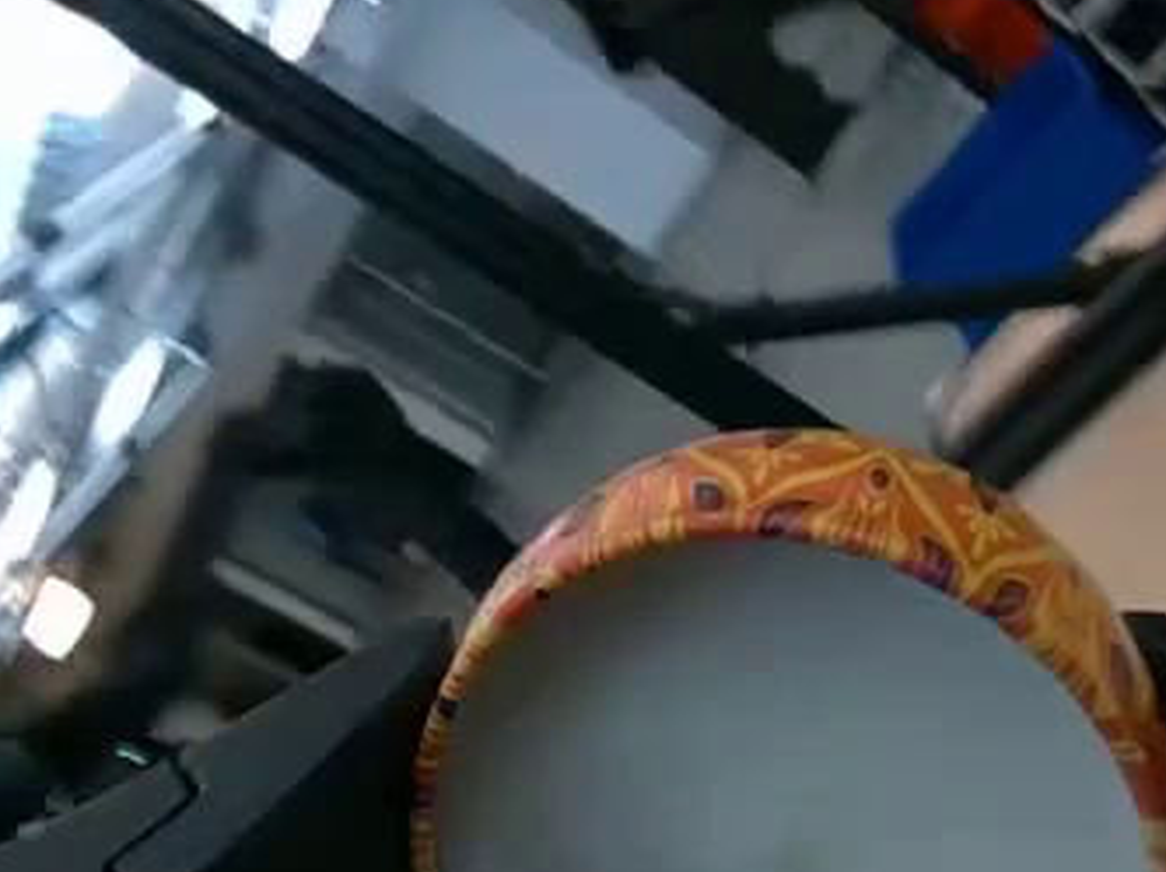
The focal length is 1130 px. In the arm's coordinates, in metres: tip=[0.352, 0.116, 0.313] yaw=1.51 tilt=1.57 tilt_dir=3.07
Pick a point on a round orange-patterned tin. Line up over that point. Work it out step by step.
Round orange-patterned tin: pixel (793, 751)
Going straight down, the gripper lands: right of the image
Error right in the image: about 0.003 m
Error up in the image: about -0.021 m
Image right, in the arm's axes = (cos(yaw), sin(yaw)) = (cos(1.51), sin(1.51)) = (0.061, 0.998)
Image up, in the arm's axes = (-sin(yaw), cos(yaw)) = (-0.998, 0.061)
Move = error right * image right + error up * image up = 0.003 * (0.061, 0.998) + (-0.021) * (-0.998, 0.061) = (0.021, 0.002) m
Target = tip + move = (0.352, 0.116) + (0.021, 0.002) = (0.373, 0.118) m
Length of the move = sqrt(0.021^2 + 0.002^2) = 0.021 m
Lined up before moving (within 0.02 m)? 0.021 >= 0.02, so no
